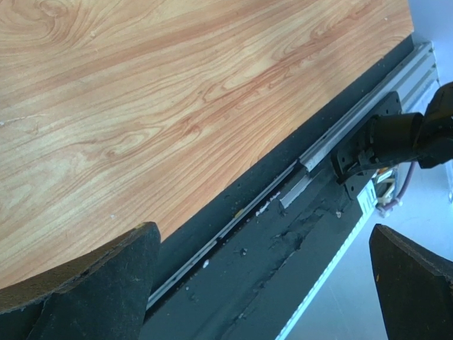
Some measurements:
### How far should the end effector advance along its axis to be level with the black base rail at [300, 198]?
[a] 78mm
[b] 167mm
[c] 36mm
[b] 167mm

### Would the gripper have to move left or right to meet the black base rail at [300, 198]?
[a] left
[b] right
[b] right

